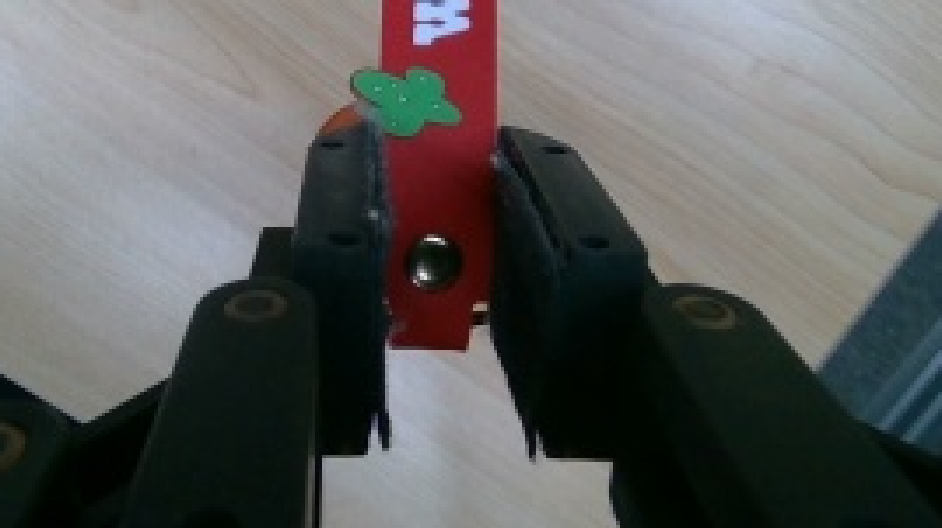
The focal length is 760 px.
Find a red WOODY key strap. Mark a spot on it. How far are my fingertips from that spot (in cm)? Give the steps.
Where the fingertips would meet: at (433, 208), depth ≈ 11.2 cm
Red WOODY key strap: at (428, 96), depth ≈ 9.5 cm
Ahead = object depth - fingertip depth = 9.5 - 11.2 = -1.7 cm
Right of the fingertips ≈ -0.2 cm
Down from the fingertips ≈ -1.5 cm
Total distance = √(ahead² + right² + down²) = √((-1.7)² + (-0.2)² + (-1.5)²) = 2.3 cm
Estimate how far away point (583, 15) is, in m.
0.263
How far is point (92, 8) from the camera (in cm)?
25.3
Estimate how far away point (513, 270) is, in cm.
8.7
